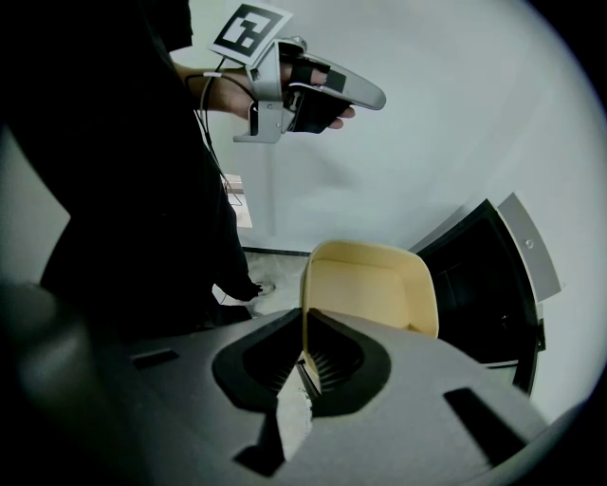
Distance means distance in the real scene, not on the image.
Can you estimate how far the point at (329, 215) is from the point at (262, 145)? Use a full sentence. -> The point at (262, 145) and the point at (329, 215) are 498 mm apart.
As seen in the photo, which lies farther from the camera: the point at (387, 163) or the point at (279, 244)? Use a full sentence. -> In this photo, of the point at (387, 163) and the point at (279, 244), the more distant one is the point at (279, 244).
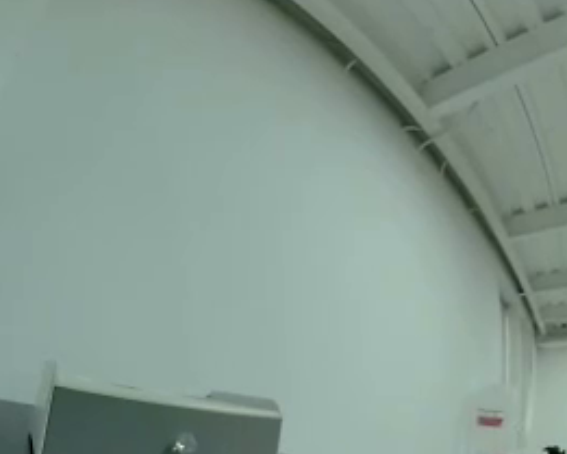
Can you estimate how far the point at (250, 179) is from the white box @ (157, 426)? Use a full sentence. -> The white box @ (157, 426) and the point at (250, 179) are 802 mm apart.
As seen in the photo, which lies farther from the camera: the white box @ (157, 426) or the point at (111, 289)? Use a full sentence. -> In this photo, of the white box @ (157, 426) and the point at (111, 289), the more distant one is the point at (111, 289).
